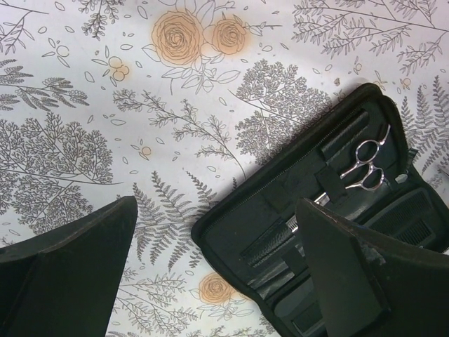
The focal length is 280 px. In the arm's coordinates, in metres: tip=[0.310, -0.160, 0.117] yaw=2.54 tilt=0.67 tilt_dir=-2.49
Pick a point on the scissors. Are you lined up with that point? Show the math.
Scissors: pixel (325, 199)
Going straight down, the gripper lands at: (191, 164)
Gap right in the picture ≈ 0.126 m
Gap up in the picture ≈ -0.036 m
Picture right, in the arm's axes = (cos(yaw), sin(yaw)) = (cos(2.54), sin(2.54)) = (-0.824, 0.566)
Picture up, in the arm's axes = (-sin(yaw), cos(yaw)) = (-0.566, -0.824)
Move = gap right * picture right + gap up * picture up = 0.126 * (-0.824, 0.566) + (-0.036) * (-0.566, -0.824) = (-0.083, 0.101) m
Goal = tip + move = (0.310, -0.160) + (-0.083, 0.101) = (0.227, -0.059) m
Distance to move = sqrt((-0.083)^2 + 0.101^2) = 0.131 m
Lined up (within 0.02 m)? 0.131 >= 0.02, so no
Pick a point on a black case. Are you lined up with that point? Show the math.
Black case: pixel (236, 234)
Going straight down, the gripper lands at: (191, 164)
Gap right in the picture ≈ 0.039 m
Gap up in the picture ≈ -0.066 m
Picture right, in the arm's axes = (cos(yaw), sin(yaw)) = (cos(2.54), sin(2.54)) = (-0.824, 0.566)
Picture up, in the arm's axes = (-sin(yaw), cos(yaw)) = (-0.566, -0.824)
Move = gap right * picture right + gap up * picture up = 0.039 * (-0.824, 0.566) + (-0.066) * (-0.566, -0.824) = (0.005, 0.076) m
Goal = tip + move = (0.310, -0.160) + (0.005, 0.076) = (0.315, -0.084) m
Distance to move = sqrt(0.005^2 + 0.076^2) = 0.076 m
Lined up (within 0.02 m)? 0.076 >= 0.02, so no
